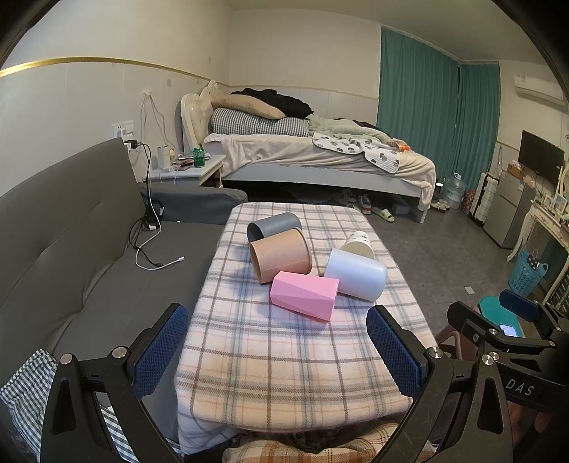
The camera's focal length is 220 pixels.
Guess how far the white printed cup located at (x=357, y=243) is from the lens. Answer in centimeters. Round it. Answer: 39 cm, roughly.
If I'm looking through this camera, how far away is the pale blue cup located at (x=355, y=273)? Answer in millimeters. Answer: 331 mm.
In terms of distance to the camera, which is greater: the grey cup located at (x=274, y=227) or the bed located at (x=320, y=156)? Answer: It would be the bed.
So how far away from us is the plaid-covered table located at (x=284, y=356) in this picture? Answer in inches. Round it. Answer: Close to 11 in.
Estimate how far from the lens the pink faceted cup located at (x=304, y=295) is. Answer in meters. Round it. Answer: That's 0.30 m.
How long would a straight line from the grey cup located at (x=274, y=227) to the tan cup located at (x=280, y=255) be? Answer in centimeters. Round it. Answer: Approximately 9 cm.
